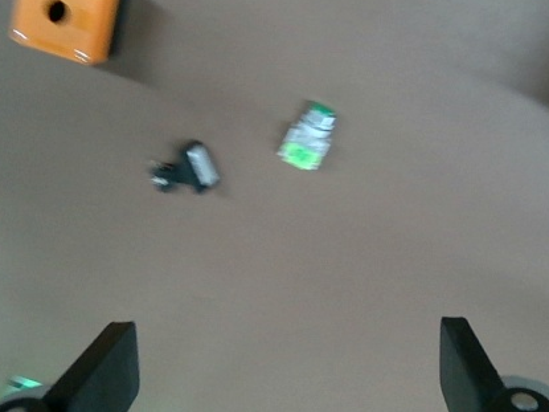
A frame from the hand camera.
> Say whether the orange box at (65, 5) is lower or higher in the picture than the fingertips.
higher
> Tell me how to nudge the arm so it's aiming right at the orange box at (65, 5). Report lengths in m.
0.224 left; 0.154 up
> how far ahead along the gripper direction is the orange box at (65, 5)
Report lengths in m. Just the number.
0.310
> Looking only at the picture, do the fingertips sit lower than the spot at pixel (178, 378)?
no
